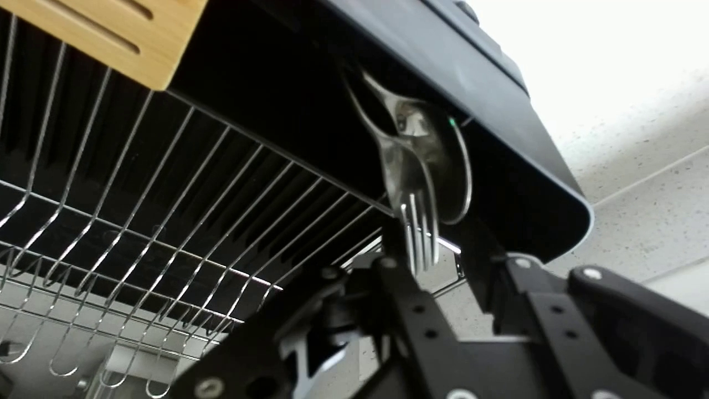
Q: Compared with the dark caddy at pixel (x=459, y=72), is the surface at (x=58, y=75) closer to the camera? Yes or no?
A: no
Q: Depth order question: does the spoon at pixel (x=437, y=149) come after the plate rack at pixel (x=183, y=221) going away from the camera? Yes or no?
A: no
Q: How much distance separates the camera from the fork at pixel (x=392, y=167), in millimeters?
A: 157 mm
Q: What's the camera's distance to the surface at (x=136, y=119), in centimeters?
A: 27.5 cm
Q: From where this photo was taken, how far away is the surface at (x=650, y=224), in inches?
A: 16.0 in
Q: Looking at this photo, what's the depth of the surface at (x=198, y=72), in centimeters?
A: 14.7 cm
